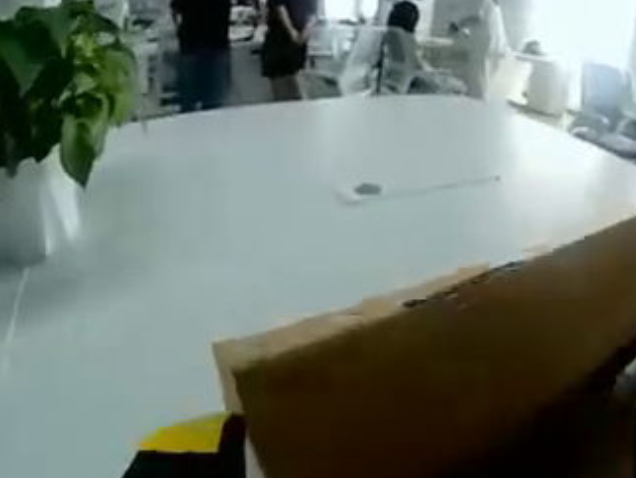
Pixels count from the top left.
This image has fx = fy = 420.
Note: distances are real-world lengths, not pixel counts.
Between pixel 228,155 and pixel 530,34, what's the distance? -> 17.9 ft
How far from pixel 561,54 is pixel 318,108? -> 16.1 ft
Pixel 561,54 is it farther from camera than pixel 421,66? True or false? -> true
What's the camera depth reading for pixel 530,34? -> 15.0 ft
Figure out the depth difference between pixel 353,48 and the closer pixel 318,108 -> 4.7 ft
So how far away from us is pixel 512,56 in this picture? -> 13.0 ft
